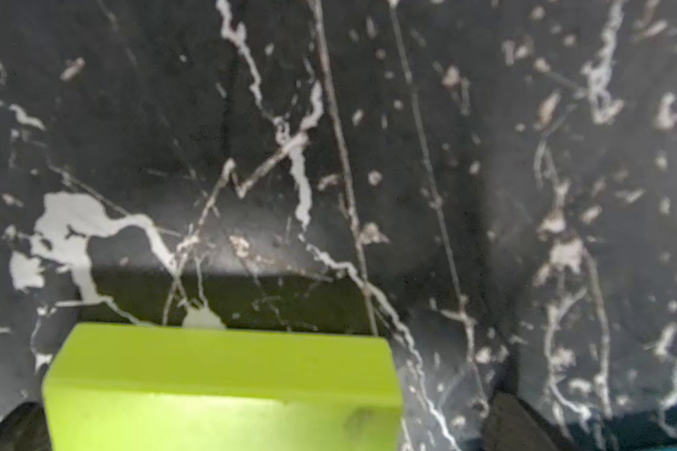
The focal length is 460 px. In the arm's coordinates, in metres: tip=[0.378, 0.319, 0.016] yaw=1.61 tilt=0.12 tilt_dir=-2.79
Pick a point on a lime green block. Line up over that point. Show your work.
Lime green block: at (197, 423)
Where the gripper would land: (279, 419)
Offset right in the picture ≈ -0.013 m
Offset up in the picture ≈ 0.015 m
Picture right, in the arm's axes = (cos(yaw), sin(yaw)) = (cos(1.61), sin(1.61)) = (-0.039, 0.999)
Picture up, in the arm's axes = (-sin(yaw), cos(yaw)) = (-0.999, -0.039)
Move = offset right × picture right + offset up × picture up = -0.013 × (-0.039, 0.999) + 0.015 × (-0.999, -0.039) = (-0.014, -0.014) m
Goal = tip + move = (0.378, 0.319) + (-0.014, -0.014) = (0.364, 0.305) m
Length of the move = √((-0.014)² + (-0.014)²) = 0.01980 m
Lined up before the move (within 0.02 m)? 0.01980 < 0.02, so yes
